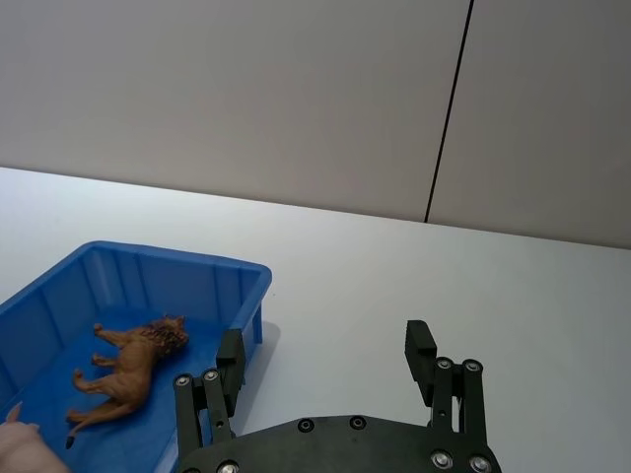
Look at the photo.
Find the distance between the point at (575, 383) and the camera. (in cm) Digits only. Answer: 34
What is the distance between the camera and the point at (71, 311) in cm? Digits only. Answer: 34
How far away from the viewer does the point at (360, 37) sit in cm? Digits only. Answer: 49
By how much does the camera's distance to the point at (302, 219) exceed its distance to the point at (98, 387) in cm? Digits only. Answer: 29
